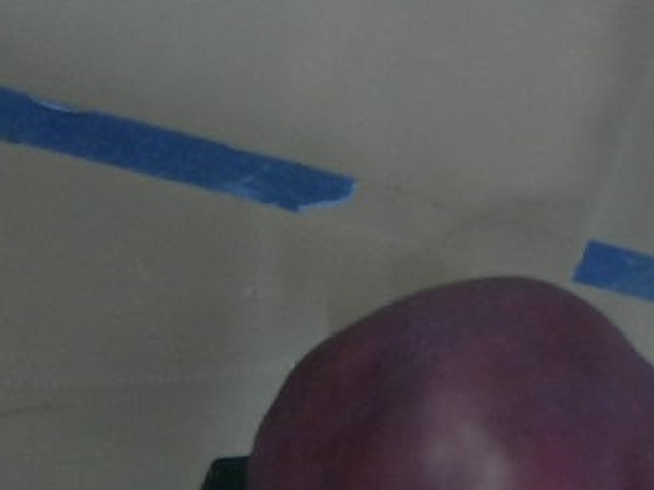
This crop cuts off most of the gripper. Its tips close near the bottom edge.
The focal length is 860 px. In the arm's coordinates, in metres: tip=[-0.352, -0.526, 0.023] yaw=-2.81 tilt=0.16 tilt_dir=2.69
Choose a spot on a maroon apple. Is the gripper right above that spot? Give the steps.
Maroon apple: pixel (476, 457)
Going straight down, the gripper lands at: (445, 408)
Error right in the picture ≈ -0.004 m
Error up in the picture ≈ 0.025 m (measured in the arm's xy plane; from this camera angle, the point appears below the landing spot)
Picture right, in the arm's axes = (cos(yaw), sin(yaw)) = (cos(-2.81), sin(-2.81)) = (-0.946, -0.326)
Picture up, in the arm's axes = (-sin(yaw), cos(yaw)) = (0.326, -0.946)
Move = error right * picture right + error up * picture up = -0.004 * (-0.946, -0.326) + 0.025 * (0.326, -0.946) = (0.012, -0.022) m
New position = tip + move = (-0.352, -0.526) + (0.012, -0.022) = (-0.340, -0.548) m
Distance to move = sqrt(0.012^2 + (-0.022)^2) = 0.025 m
Lined up (within 0.02 m)? 0.025 >= 0.02, so no
